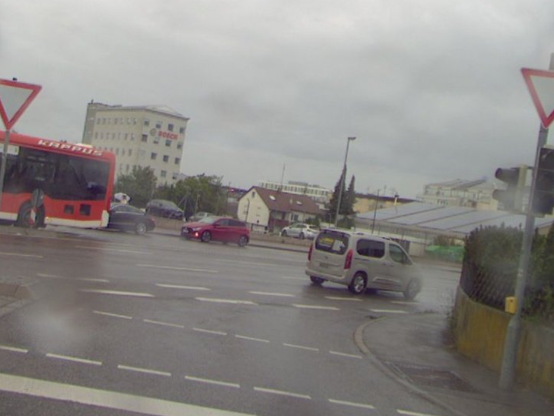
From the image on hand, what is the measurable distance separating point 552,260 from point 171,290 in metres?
7.71

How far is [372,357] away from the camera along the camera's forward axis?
11.6 m

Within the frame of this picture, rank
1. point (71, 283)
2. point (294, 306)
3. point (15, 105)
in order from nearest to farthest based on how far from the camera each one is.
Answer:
1. point (15, 105)
2. point (71, 283)
3. point (294, 306)

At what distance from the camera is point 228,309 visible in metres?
14.5

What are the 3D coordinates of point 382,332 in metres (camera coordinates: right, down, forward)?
(1.98, 2.31, 15.04)

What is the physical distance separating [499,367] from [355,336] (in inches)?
117

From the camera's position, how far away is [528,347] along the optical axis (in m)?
10.8

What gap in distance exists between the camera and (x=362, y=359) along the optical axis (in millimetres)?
11260

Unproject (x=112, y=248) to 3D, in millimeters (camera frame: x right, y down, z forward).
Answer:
(-5395, 1264, 24342)

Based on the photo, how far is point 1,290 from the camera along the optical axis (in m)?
10.5

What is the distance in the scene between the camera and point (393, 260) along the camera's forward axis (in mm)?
24547

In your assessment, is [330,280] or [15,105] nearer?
[15,105]

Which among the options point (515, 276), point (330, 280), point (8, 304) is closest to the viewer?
point (8, 304)

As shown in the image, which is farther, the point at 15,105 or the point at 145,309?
the point at 145,309

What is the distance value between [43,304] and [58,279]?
3.50 m

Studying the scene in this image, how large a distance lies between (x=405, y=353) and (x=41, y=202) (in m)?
15.6

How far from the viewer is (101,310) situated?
439 inches

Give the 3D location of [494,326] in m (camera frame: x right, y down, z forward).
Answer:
(3.28, 1.74, 12.09)

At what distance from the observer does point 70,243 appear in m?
23.9

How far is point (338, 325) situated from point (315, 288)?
7691 millimetres

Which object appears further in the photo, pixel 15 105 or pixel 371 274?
pixel 371 274

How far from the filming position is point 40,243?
2145cm

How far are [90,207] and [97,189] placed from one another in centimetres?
72
